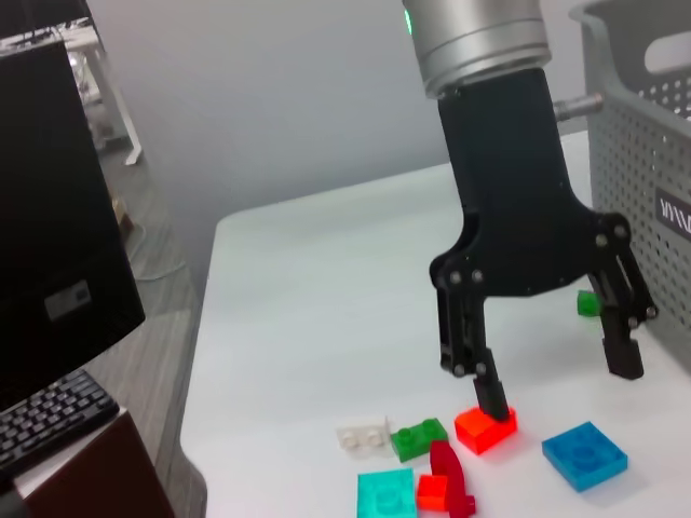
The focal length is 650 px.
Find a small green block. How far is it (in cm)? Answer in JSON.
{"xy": [411, 441], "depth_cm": 38.2}
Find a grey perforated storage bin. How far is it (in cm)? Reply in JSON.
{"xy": [639, 137], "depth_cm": 38.1}
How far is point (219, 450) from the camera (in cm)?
42.4
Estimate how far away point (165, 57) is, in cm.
72.7
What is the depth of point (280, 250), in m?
0.661
